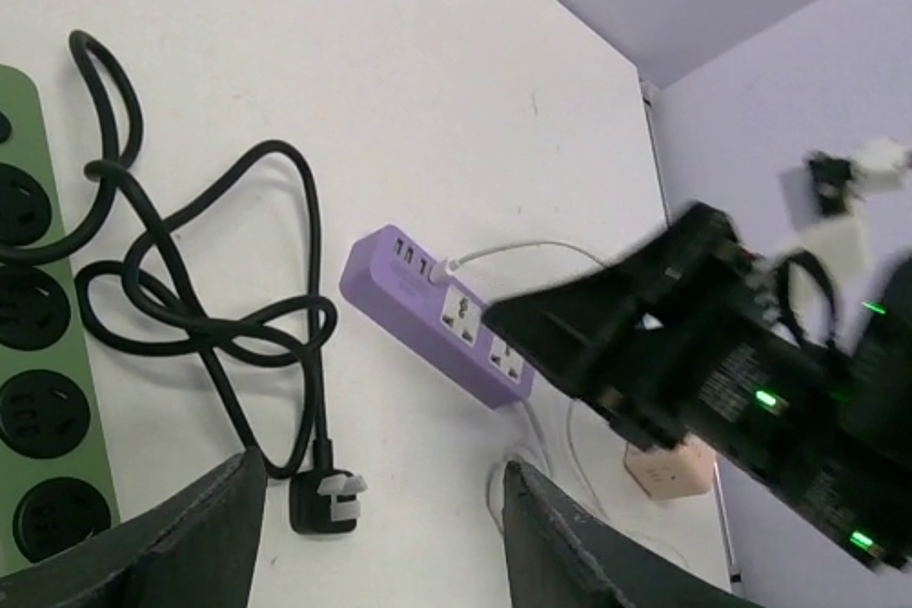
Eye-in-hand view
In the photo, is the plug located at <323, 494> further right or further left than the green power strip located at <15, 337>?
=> right
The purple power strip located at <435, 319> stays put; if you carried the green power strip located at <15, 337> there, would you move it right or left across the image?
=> right
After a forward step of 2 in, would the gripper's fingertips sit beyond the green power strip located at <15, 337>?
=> No
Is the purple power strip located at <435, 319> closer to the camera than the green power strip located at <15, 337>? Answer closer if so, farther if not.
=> farther
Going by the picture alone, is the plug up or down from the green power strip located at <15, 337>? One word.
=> down
